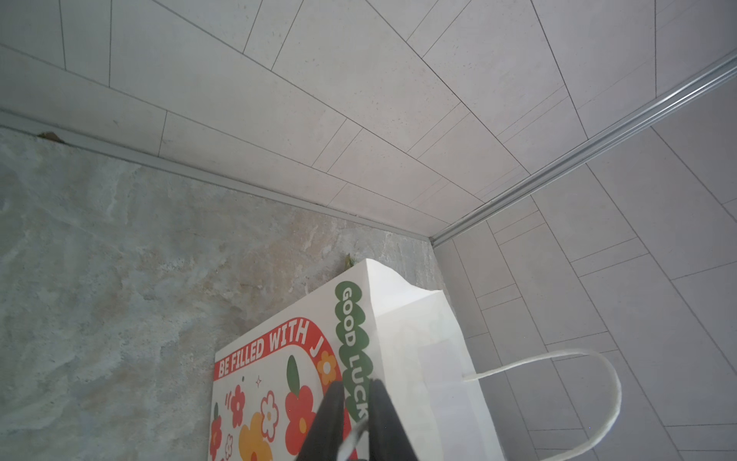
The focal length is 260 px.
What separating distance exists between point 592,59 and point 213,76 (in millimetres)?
604

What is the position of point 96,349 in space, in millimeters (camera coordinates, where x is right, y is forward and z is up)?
(-274, 269, -101)

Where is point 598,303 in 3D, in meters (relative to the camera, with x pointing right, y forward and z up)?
(0.566, 0.599, -0.126)

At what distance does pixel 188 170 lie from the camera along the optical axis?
1.381 ft

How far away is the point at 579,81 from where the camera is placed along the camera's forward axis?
47.2 centimetres

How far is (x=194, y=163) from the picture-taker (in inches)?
17.30

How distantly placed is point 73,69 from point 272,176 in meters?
0.27

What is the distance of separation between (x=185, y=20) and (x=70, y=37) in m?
0.12

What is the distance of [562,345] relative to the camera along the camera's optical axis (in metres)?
0.64

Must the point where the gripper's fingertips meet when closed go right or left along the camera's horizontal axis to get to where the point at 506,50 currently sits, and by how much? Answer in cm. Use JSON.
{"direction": "right", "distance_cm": 22.9}

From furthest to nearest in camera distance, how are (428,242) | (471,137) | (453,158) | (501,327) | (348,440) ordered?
(428,242), (501,327), (453,158), (471,137), (348,440)

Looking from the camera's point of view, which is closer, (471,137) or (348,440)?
(348,440)

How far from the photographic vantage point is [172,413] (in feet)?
0.94

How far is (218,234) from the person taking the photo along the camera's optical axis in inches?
16.03

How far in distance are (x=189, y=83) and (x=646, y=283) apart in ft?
2.98

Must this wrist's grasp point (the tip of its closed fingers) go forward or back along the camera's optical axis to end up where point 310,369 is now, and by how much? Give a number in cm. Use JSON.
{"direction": "forward", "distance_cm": 6.1}

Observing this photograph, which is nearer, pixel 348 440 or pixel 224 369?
pixel 348 440

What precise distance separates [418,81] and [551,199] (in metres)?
0.52

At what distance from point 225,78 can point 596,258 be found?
82.8cm

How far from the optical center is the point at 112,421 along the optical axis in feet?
0.84

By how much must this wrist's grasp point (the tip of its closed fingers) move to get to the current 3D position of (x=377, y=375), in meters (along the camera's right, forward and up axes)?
(0.010, 0.019, -0.002)

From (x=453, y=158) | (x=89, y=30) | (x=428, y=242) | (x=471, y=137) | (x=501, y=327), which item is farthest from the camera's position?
(x=428, y=242)

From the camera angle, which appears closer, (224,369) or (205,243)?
(224,369)

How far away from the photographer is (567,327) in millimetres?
634

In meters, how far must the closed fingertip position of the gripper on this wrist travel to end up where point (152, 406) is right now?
0.31

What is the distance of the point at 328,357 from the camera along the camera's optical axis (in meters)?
0.14

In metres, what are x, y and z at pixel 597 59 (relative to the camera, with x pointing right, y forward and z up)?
(0.411, 0.439, 0.296)
